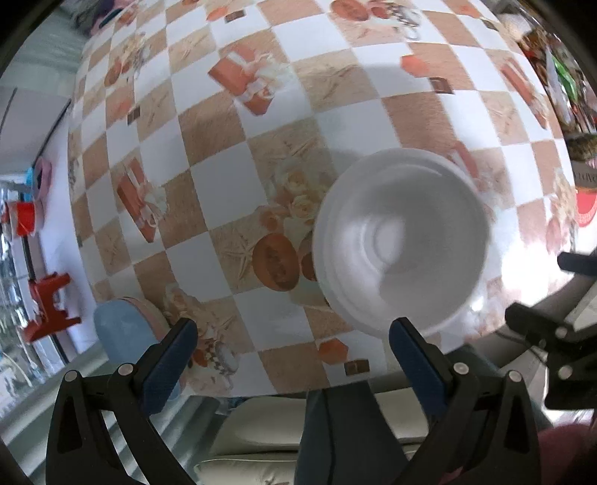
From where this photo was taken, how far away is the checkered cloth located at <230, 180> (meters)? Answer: around 0.190 m
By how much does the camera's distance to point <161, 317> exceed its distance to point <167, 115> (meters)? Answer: around 0.032 m
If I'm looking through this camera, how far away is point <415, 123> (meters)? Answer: around 0.154 m
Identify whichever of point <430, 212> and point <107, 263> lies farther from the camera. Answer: point <107, 263>
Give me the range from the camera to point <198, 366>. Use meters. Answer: around 0.238 m
